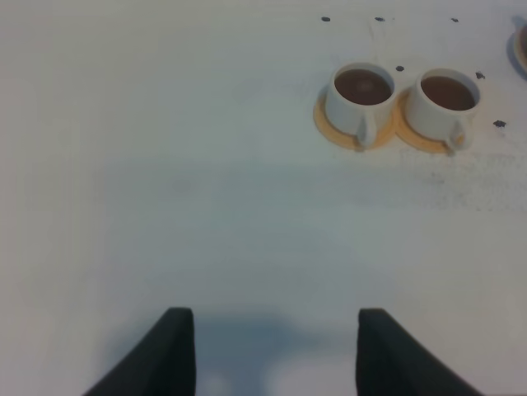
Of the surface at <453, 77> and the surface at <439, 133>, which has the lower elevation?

surface at <439, 133>

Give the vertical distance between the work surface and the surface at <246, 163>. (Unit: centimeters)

0.0

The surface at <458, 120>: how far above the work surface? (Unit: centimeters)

3.6

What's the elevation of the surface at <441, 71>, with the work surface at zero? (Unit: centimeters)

4.2

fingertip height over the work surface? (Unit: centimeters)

19.0

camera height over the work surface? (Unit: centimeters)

30.8

